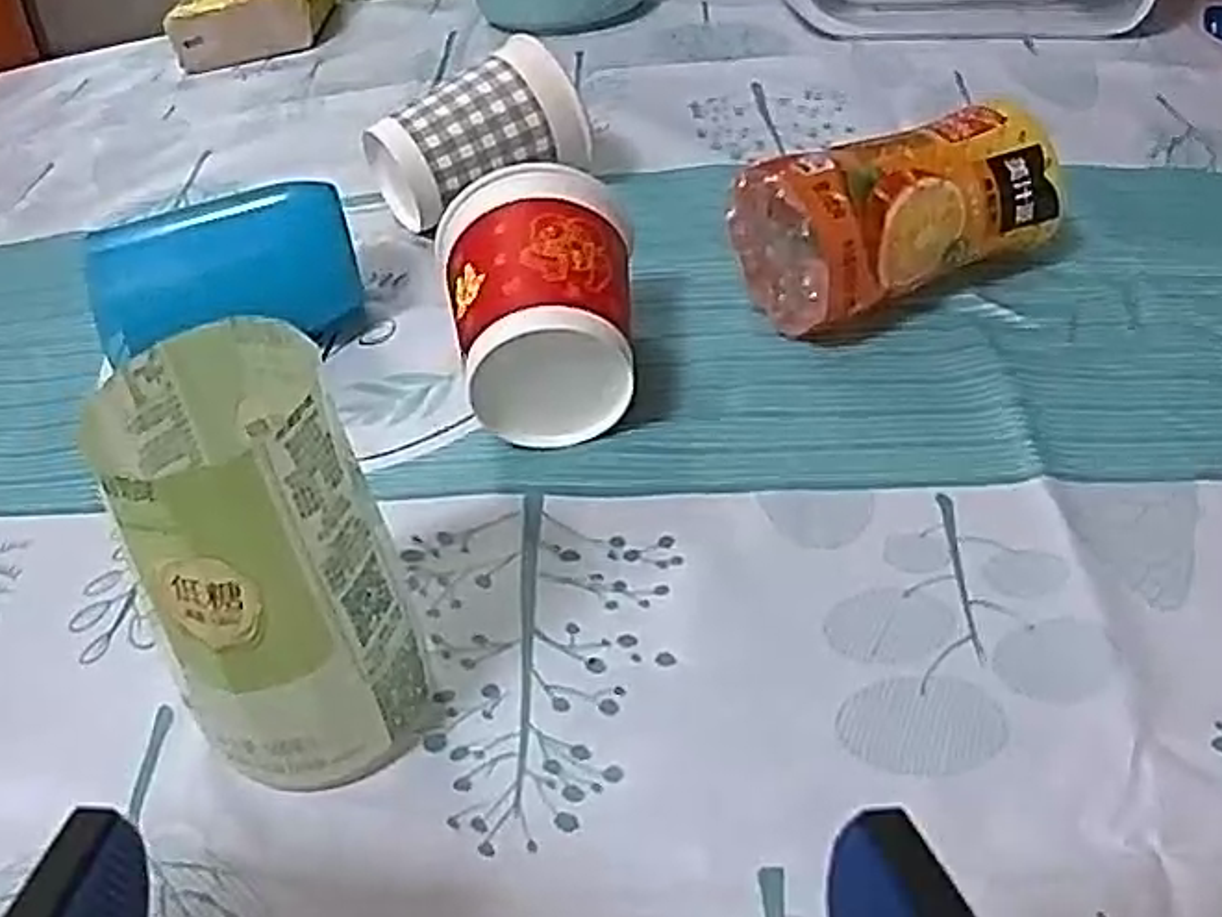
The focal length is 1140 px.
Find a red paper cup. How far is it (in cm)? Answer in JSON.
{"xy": [539, 236], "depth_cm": 35.7}
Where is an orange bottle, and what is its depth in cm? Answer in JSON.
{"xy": [848, 228], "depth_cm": 35.7}
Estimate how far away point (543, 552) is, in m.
0.337
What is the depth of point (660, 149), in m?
0.527
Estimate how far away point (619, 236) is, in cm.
37.9
